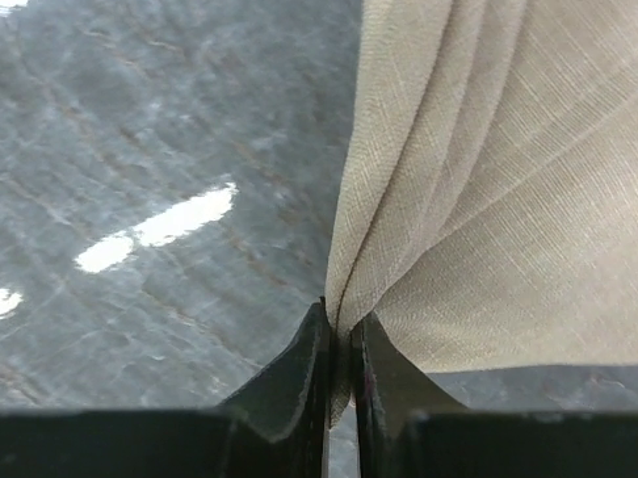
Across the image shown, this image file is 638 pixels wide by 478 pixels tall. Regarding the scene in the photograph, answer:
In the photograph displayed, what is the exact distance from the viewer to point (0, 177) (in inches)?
6.02

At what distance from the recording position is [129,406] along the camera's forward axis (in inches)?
7.40

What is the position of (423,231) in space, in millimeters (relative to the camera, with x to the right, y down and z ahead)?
(29, -2, 141)

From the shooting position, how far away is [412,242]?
0.141 meters

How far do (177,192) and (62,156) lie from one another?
33 mm

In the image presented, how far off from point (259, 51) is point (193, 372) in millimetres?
110

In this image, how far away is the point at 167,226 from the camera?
0.528ft

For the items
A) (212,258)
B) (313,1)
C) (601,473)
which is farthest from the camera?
(212,258)

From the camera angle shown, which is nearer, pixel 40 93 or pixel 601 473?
pixel 601 473

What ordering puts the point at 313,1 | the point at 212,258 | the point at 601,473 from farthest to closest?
the point at 212,258 → the point at 313,1 → the point at 601,473

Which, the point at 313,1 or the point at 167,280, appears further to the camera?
the point at 167,280

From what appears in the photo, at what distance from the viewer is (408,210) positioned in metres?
0.136

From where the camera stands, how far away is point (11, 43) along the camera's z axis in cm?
13.9

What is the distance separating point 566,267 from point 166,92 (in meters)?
0.127

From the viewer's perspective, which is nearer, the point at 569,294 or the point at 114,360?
the point at 569,294

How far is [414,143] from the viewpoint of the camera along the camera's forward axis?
5.18 inches

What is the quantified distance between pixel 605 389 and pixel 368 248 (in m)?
0.129

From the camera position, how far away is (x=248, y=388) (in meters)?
0.089

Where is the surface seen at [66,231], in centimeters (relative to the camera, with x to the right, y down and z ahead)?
(-7.7, -0.2, 16.0)

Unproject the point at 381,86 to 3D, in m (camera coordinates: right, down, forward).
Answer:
(0.016, -0.039, 0.130)

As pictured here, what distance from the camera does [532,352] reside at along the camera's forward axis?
0.168m

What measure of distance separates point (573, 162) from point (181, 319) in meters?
0.130
